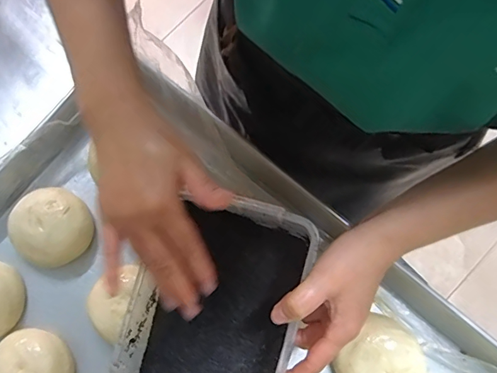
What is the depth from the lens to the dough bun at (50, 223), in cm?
47.2
